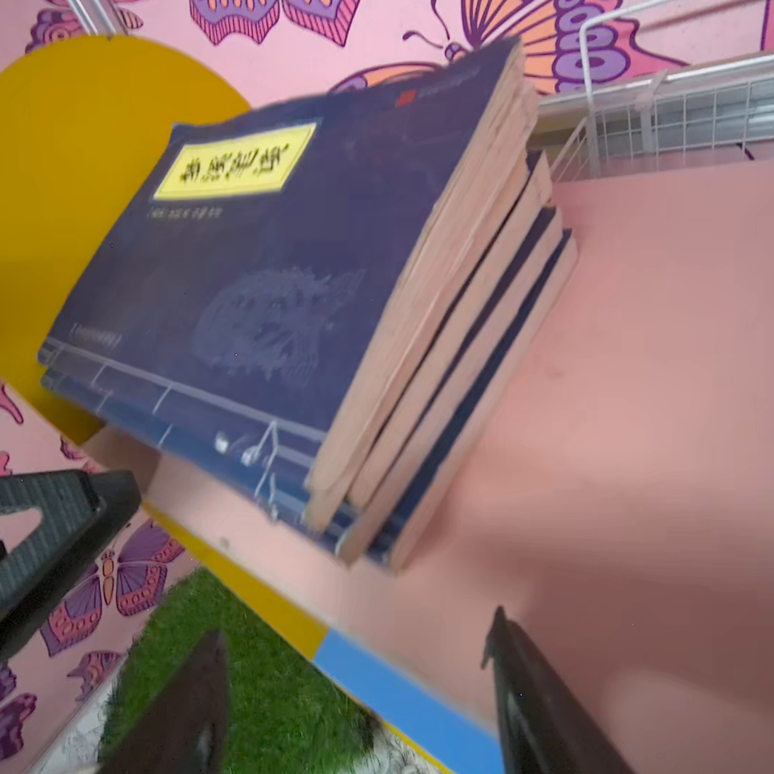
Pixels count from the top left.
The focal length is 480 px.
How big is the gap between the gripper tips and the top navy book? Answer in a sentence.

It's 104 mm.

